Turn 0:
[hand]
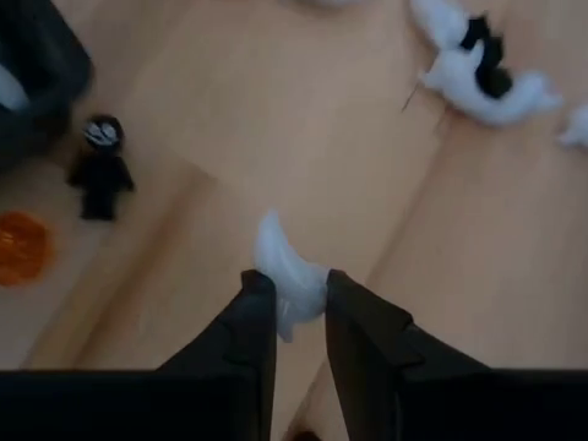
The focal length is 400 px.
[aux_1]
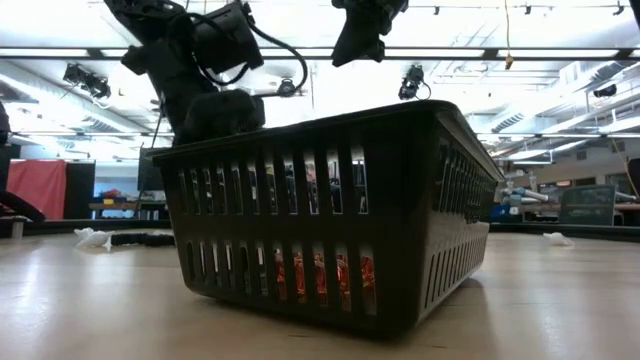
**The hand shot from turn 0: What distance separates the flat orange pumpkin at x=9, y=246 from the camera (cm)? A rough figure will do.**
12

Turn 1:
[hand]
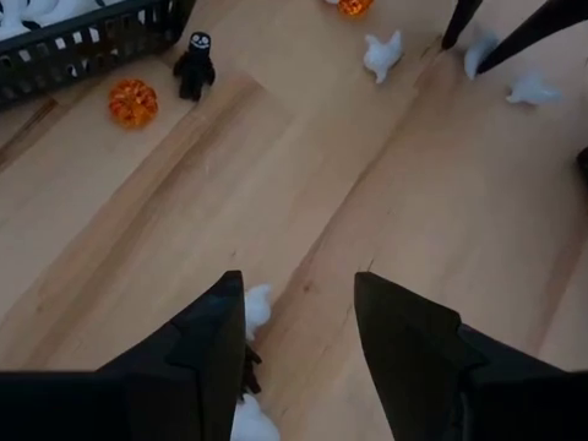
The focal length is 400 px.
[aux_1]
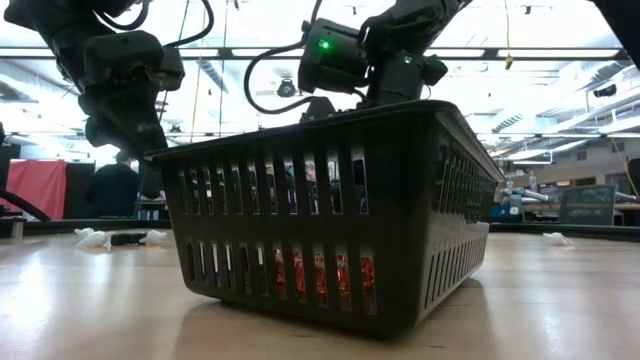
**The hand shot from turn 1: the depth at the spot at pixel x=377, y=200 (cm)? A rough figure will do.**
22

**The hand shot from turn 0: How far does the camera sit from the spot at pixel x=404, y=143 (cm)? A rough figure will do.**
17

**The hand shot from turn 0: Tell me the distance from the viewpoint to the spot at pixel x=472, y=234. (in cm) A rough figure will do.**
17

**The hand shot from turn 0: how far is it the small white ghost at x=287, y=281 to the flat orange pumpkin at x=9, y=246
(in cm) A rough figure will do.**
9

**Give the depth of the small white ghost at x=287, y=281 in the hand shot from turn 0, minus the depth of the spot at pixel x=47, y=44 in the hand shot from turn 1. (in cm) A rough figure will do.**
-5

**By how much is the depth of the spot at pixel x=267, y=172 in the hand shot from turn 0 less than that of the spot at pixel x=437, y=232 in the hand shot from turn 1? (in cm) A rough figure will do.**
8

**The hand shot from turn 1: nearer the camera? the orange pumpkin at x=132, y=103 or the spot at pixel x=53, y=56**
spot at pixel x=53, y=56

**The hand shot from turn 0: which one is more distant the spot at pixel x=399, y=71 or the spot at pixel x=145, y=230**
spot at pixel x=399, y=71

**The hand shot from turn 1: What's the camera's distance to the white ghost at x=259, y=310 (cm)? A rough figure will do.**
18

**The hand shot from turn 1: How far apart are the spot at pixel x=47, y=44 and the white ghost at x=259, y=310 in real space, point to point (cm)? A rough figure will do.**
14

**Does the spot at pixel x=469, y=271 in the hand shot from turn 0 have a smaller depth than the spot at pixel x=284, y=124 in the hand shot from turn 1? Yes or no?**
yes

